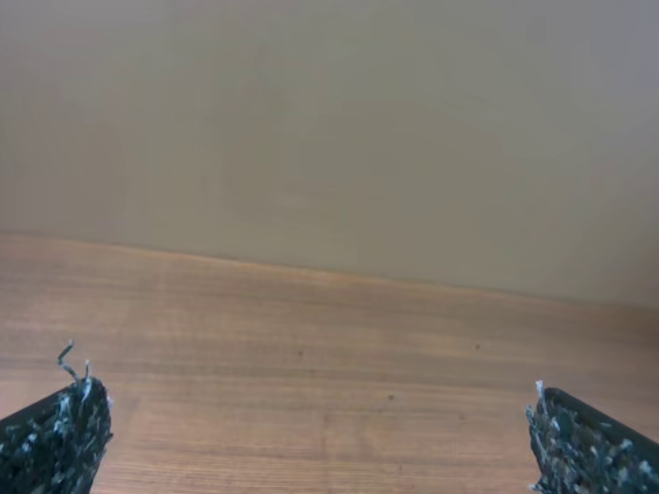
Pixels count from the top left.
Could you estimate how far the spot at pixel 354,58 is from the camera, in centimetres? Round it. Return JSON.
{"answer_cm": 55}
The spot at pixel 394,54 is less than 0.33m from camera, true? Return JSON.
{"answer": false}
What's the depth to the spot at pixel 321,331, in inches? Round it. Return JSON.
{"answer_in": 21}
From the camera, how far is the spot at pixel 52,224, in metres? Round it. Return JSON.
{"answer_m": 0.60}
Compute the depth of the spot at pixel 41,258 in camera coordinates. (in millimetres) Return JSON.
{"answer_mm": 552}
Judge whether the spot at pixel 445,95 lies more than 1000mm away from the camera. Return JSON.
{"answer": false}
